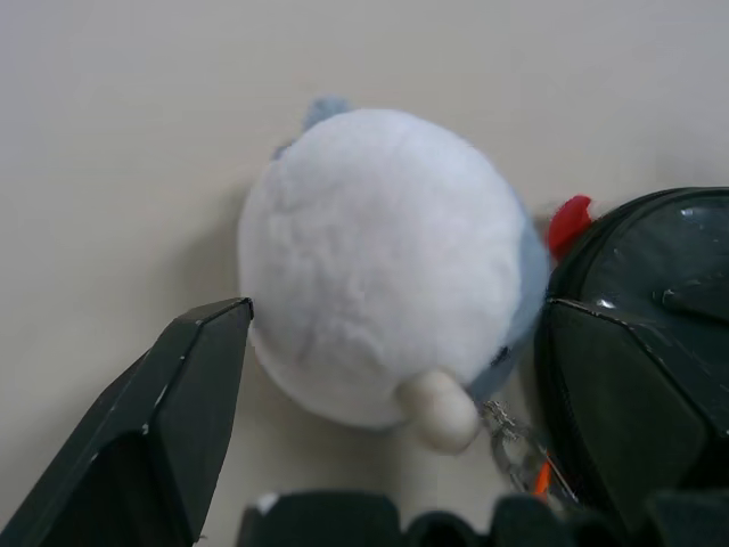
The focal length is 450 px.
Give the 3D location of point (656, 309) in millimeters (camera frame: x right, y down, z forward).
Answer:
(98, 11, 147)

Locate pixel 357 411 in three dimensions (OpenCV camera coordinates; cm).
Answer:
(-0.1, 3.0, 9.8)

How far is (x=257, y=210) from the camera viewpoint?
0.347 ft

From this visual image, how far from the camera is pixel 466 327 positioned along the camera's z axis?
88 millimetres

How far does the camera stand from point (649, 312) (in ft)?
0.480

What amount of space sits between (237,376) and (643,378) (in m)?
0.073

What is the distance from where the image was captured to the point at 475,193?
9.7cm

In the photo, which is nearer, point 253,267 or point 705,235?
point 253,267

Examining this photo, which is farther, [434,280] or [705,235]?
[705,235]

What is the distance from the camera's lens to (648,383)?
6.9 centimetres

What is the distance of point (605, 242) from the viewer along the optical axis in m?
0.155

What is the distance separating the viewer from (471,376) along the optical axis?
90 mm

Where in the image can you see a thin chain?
(497,415)

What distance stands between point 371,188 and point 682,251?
12.9 centimetres

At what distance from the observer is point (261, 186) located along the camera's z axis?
0.360 feet

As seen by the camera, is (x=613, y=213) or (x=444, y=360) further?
(x=613, y=213)

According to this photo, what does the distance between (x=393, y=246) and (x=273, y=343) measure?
1.40 inches

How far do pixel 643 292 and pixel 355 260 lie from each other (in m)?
0.113
